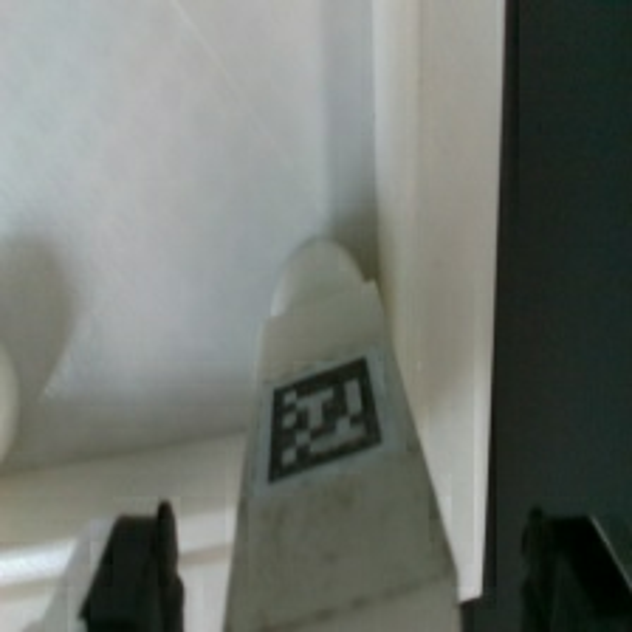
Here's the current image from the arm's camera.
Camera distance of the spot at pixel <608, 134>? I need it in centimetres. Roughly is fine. about 14 cm
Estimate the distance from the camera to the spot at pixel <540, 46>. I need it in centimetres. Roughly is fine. about 13 cm
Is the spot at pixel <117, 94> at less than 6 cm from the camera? no
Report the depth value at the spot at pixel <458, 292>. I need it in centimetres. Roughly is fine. about 12 cm
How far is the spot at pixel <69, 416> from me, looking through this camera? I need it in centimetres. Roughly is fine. about 15 cm
